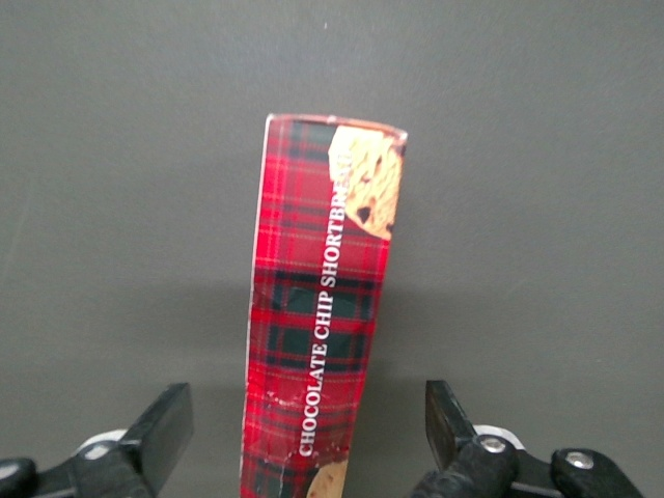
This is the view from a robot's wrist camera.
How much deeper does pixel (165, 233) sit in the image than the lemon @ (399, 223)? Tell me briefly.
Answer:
No lemon in view, so I can't say.
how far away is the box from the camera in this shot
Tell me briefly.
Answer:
141 mm or so.
